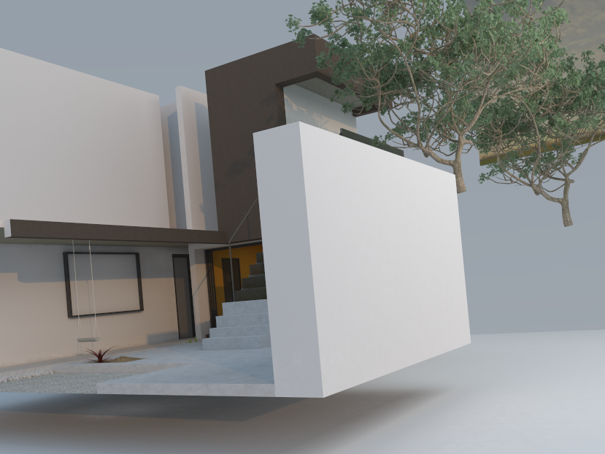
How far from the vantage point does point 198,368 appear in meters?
7.49

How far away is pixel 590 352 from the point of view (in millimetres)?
11892

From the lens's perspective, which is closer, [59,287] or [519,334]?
[59,287]

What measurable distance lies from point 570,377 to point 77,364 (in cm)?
721

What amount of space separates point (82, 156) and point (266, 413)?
7463 millimetres

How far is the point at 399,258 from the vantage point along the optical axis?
7.13 m

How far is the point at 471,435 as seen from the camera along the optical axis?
6256mm

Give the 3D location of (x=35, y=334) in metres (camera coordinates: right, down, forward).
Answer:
(-4.94, 1.98, 11.61)

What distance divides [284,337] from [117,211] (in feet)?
30.1

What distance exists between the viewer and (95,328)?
12.8m

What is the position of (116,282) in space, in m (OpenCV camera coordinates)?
(-3.94, 1.16, 13.46)

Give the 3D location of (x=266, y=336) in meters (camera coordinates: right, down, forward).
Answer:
(-0.56, 1.68, 9.76)

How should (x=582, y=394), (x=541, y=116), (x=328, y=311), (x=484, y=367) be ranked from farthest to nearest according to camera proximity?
(x=541, y=116), (x=484, y=367), (x=582, y=394), (x=328, y=311)

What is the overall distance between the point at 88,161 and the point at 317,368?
9493mm

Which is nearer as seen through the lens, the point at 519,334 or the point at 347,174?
the point at 347,174

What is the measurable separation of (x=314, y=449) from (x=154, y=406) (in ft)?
13.8

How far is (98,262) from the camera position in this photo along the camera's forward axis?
43.0 feet

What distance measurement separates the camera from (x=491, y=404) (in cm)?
775

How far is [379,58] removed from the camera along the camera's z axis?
34.5 ft

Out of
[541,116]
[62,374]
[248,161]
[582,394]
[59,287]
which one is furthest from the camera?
[541,116]

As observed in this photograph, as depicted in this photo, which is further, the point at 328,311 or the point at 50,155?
the point at 50,155

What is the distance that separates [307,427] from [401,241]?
2368 mm

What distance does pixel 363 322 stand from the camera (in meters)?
6.18
